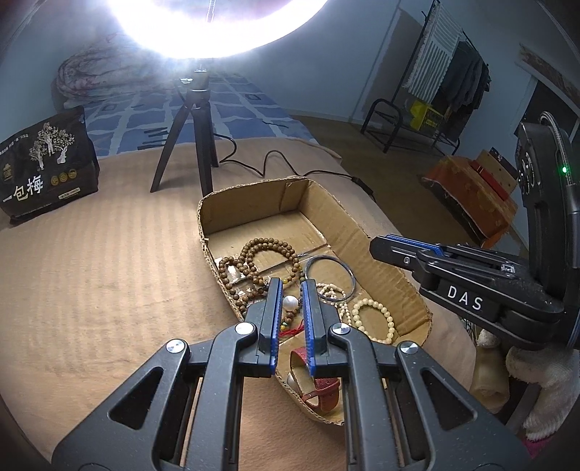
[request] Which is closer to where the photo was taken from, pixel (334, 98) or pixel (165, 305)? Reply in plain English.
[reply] Measured from the camera, the closer of pixel (334, 98) and pixel (165, 305) is pixel (165, 305).
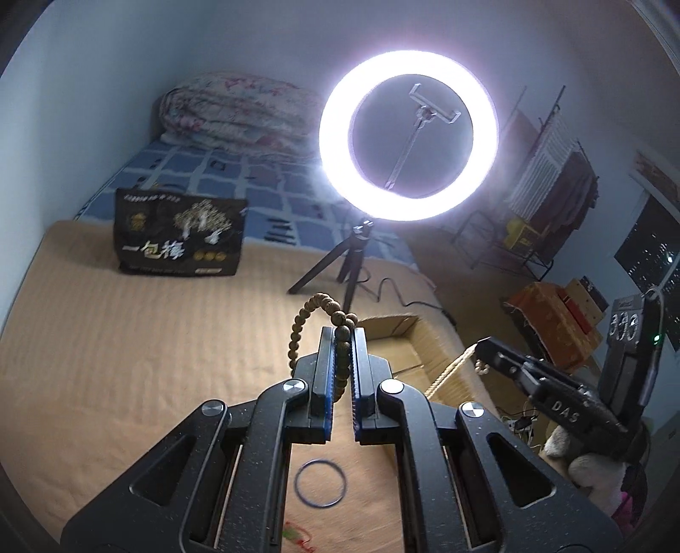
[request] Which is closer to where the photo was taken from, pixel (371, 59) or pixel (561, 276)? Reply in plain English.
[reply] Measured from the camera, the closer of pixel (371, 59) and pixel (561, 276) is pixel (371, 59).
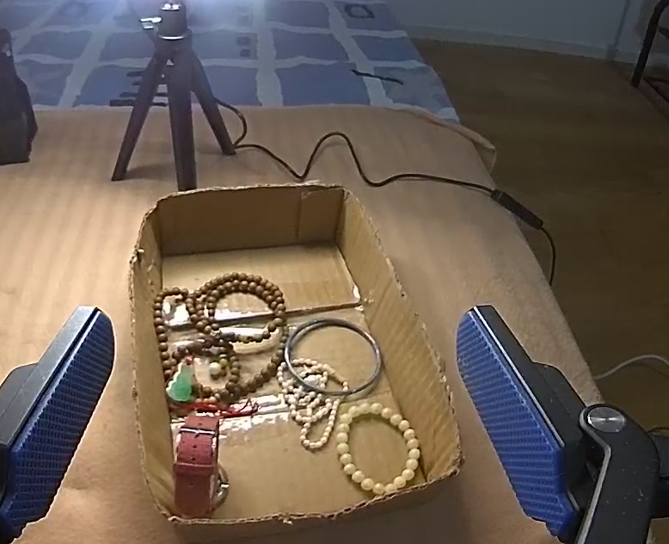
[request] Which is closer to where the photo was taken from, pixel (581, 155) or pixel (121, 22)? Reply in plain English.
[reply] Measured from the camera, the closer of pixel (581, 155) and pixel (121, 22) is pixel (121, 22).
